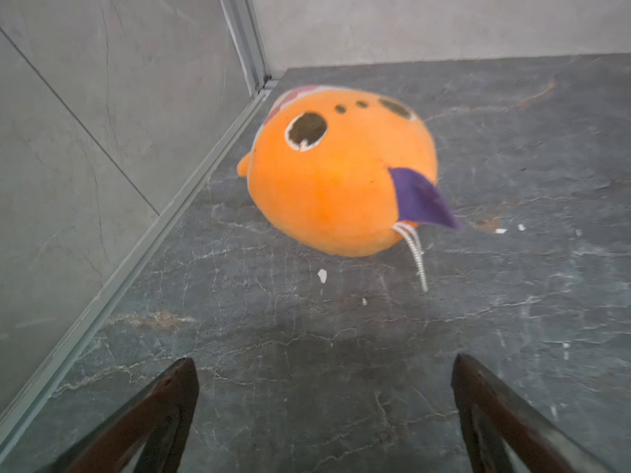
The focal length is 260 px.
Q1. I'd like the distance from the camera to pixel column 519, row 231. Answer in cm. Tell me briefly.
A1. Roughly 18.2 cm.

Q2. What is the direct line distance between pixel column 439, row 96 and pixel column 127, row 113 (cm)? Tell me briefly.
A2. roughly 34.6 cm

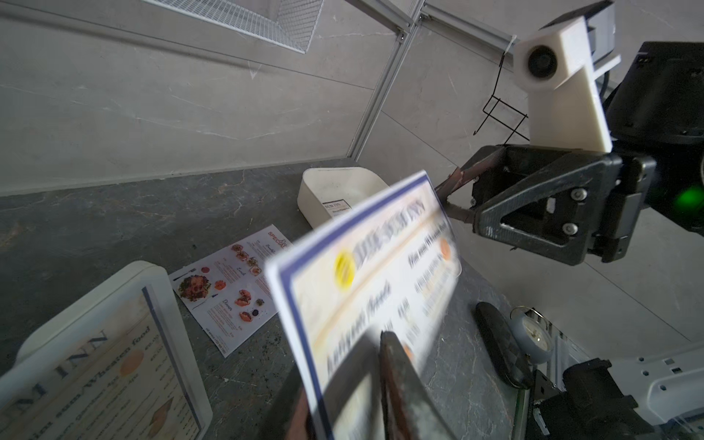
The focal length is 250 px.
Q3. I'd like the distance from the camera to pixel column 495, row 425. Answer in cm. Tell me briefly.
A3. Roughly 39.8 cm.

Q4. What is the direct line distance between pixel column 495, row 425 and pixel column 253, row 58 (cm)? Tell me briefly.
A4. roughly 74.6 cm

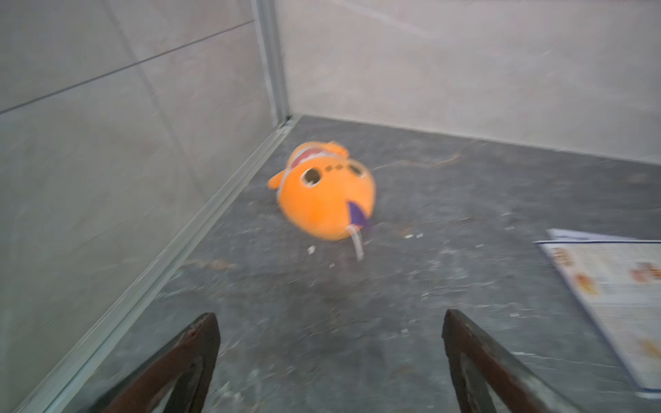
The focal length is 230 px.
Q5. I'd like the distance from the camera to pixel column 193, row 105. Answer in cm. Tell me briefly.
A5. Roughly 36.7 cm.

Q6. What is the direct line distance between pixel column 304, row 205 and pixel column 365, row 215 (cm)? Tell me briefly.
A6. roughly 6.7 cm

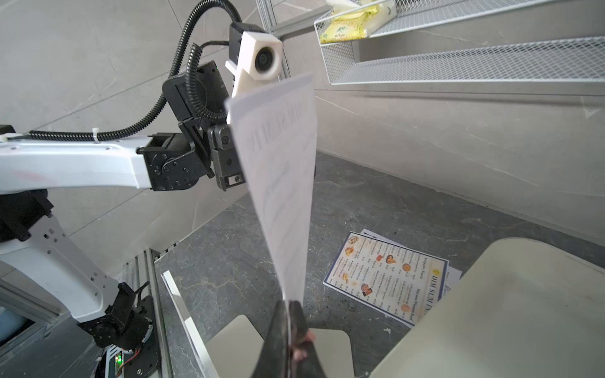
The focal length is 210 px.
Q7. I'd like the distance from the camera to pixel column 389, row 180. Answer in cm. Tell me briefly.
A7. Roughly 63.9 cm.

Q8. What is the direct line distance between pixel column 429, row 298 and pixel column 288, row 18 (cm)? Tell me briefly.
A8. roughly 80.3 cm

